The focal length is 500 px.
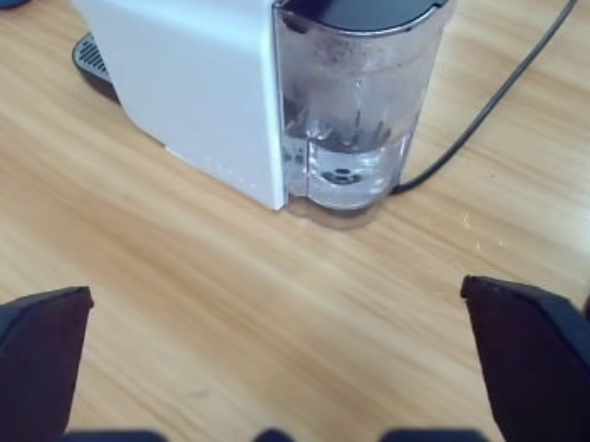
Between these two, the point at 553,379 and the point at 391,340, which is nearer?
the point at 553,379

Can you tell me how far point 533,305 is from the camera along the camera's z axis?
0.095 meters

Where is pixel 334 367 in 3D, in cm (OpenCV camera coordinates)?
(2.7, 9.9, 33.0)

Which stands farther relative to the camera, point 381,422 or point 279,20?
point 381,422

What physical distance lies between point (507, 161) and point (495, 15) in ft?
0.612

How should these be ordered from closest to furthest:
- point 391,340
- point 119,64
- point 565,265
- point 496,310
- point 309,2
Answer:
point 496,310 → point 309,2 → point 391,340 → point 565,265 → point 119,64

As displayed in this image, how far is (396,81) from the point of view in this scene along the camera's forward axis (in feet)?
0.956

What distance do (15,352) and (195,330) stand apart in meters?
0.273

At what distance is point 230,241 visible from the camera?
0.393 meters

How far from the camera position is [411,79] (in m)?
0.301

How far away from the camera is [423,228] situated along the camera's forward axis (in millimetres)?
397

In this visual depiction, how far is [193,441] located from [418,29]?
0.874 feet

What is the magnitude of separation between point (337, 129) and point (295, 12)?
7.3 centimetres

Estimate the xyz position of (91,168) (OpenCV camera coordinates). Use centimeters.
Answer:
(-17.7, -4.5, 44.2)

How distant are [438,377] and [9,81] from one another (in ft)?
1.597

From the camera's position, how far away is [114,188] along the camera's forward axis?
0.429m

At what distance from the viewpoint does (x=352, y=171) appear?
13.75 inches

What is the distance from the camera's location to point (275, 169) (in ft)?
1.209

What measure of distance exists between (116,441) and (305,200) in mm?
340

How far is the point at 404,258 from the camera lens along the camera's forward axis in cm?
38.1

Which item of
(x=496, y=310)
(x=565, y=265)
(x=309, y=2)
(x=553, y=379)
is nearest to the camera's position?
(x=553, y=379)

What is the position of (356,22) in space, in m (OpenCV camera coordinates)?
(0.029, -0.095, 0.265)

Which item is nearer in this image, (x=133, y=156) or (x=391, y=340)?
(x=391, y=340)
